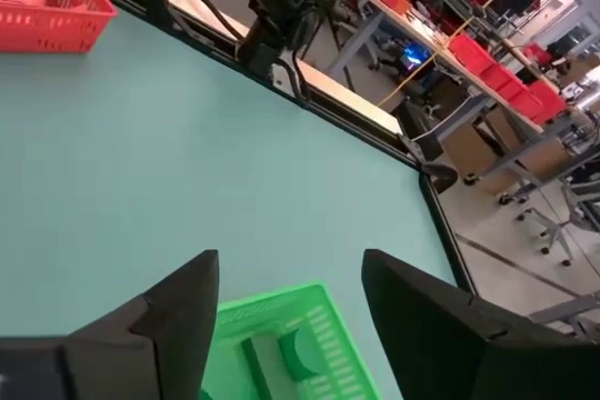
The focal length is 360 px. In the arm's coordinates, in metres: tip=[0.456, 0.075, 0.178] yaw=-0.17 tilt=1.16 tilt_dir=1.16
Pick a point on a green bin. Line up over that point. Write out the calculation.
Green bin: pixel (278, 312)
Where the gripper would land: below the picture
Error right in the picture ≈ 0.092 m
Error up in the picture ≈ 0.069 m
Picture right, in the arm's axes = (cos(yaw), sin(yaw)) = (cos(-0.17), sin(-0.17)) = (0.986, -0.169)
Picture up, in the arm's axes = (-sin(yaw), cos(yaw)) = (0.169, 0.986)
Move = error right × picture right + error up × picture up = 0.092 × (0.986, -0.169) + 0.069 × (0.169, 0.986) = (0.102, 0.052) m
Goal = tip + move = (0.456, 0.075) + (0.102, 0.052) = (0.558, 0.127) m
Length of the move = √(0.102² + 0.052²) = 0.114 m
Already lined up (within 0.02 m)? 0.114 ≥ 0.02, so no
